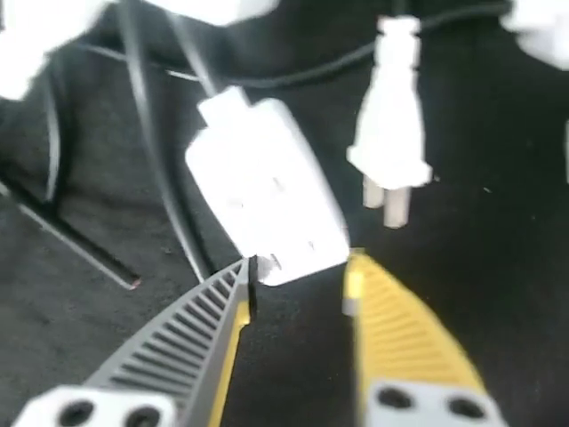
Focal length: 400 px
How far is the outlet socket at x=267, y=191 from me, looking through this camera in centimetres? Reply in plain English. Looks like 11.5 cm.
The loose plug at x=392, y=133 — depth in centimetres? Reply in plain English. It's about 10.3 cm away.
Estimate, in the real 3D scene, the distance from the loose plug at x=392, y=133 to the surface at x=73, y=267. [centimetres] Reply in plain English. roughly 11.4 cm
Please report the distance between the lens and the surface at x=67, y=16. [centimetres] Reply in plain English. Approximately 9.4 cm.
